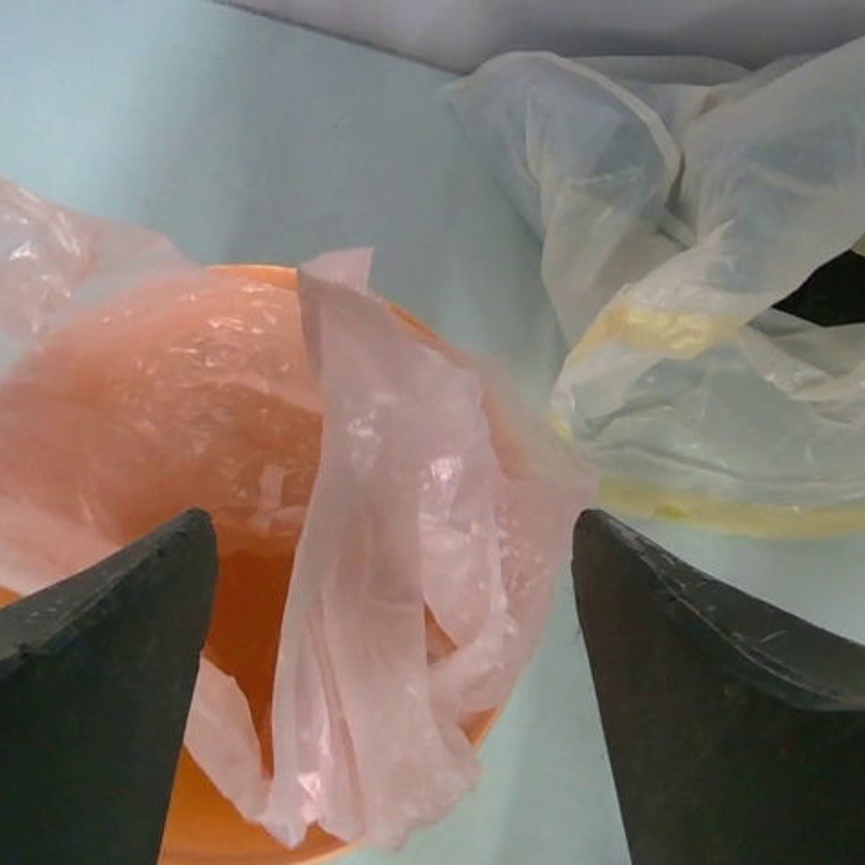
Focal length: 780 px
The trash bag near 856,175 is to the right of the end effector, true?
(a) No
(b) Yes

b

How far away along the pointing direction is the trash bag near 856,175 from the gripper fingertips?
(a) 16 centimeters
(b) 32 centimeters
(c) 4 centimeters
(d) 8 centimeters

b

